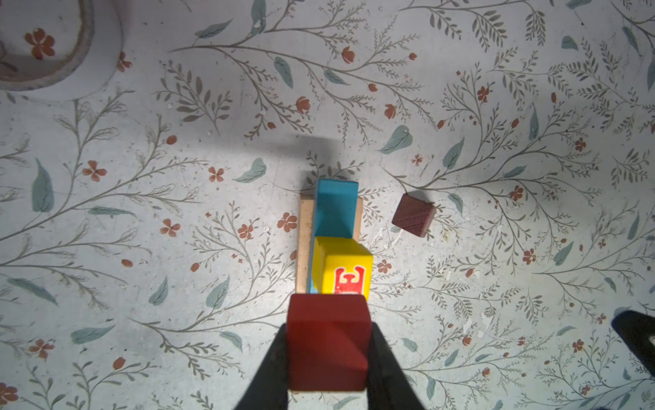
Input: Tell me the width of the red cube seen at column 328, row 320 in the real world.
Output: 29 mm
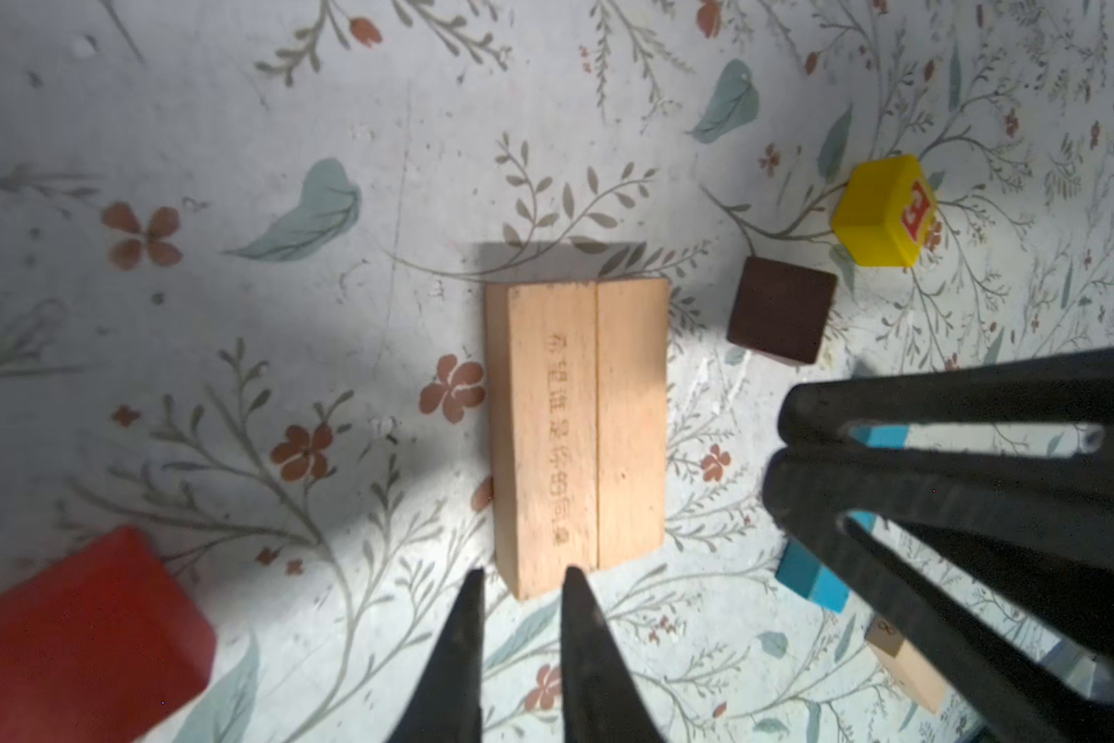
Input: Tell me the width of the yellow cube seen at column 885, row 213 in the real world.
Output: 33 mm
